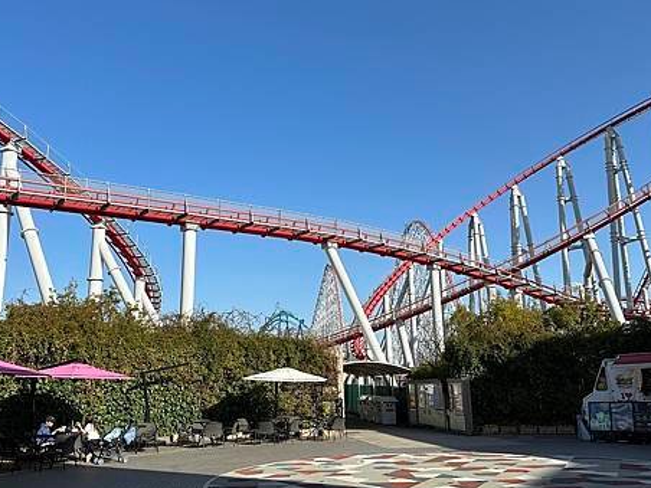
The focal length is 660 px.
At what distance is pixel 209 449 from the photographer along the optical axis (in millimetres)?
16747

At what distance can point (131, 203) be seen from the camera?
941 inches

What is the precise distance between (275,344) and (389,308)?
802 inches

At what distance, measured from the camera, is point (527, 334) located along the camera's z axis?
20052mm

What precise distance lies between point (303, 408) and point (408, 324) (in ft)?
69.3

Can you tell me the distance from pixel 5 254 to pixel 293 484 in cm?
1598

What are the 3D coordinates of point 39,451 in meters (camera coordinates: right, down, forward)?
(-5.64, 4.09, 12.95)

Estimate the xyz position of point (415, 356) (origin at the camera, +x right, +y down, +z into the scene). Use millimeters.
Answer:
(5662, 7075, 41548)

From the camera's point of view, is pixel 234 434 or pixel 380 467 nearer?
pixel 380 467

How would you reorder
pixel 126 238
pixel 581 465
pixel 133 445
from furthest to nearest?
1. pixel 126 238
2. pixel 133 445
3. pixel 581 465

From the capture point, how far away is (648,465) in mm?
11874

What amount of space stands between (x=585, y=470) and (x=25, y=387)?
40.3ft

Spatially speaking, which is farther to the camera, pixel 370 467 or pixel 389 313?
pixel 389 313

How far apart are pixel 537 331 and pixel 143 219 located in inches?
570

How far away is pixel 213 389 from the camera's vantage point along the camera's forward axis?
19.7m

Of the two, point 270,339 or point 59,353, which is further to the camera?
point 270,339

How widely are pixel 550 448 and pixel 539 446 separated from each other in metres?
0.40

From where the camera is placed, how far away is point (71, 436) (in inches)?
500

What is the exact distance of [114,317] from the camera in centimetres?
1867

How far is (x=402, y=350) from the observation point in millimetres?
40053

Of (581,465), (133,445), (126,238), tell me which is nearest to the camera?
(581,465)

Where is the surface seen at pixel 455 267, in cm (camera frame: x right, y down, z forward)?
(620, 110, 3133)

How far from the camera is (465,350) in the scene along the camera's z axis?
20.3m
